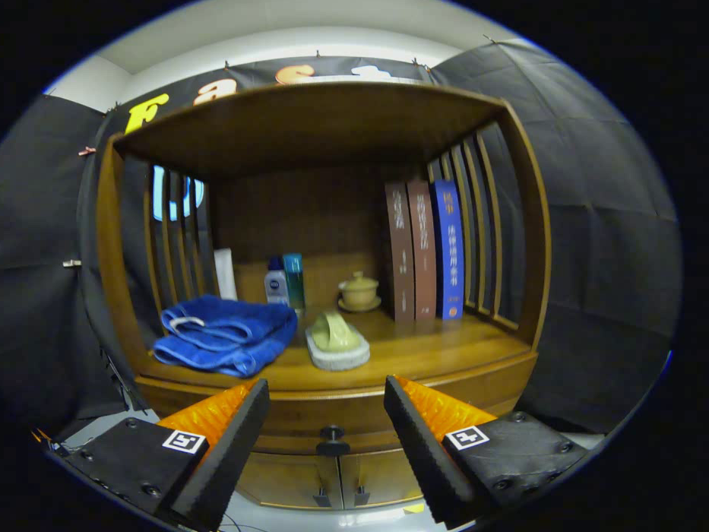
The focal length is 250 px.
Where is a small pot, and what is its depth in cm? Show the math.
Location: (359, 288)
Endpoints: (341, 294), (378, 283)
Apparent span = √((378 - 341)² + (294 - 283)²) = 39 px
Physical span ≈ 7.4 cm
Distance from the camera = focal length · physical span / apparent span = 250 · 7.4 / 39 = 47.4 cm
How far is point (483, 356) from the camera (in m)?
0.247
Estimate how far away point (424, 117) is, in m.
0.258
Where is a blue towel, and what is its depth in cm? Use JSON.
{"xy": [230, 336], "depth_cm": 29.8}
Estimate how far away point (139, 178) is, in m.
0.758
